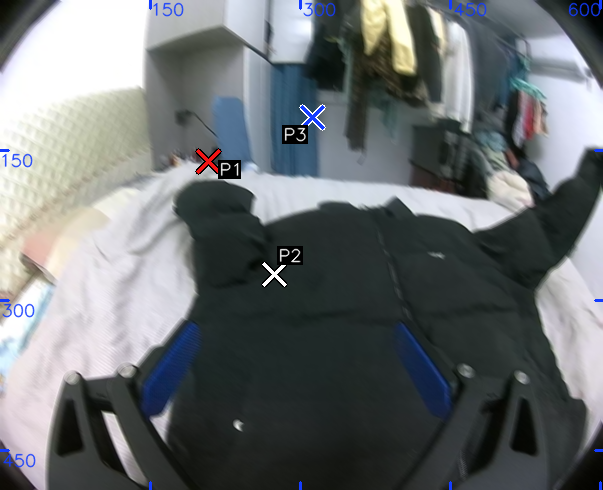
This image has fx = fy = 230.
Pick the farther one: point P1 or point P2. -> Point P1 is further away.
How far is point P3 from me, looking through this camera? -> 1850mm or so.
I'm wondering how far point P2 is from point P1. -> About 1200mm apart.
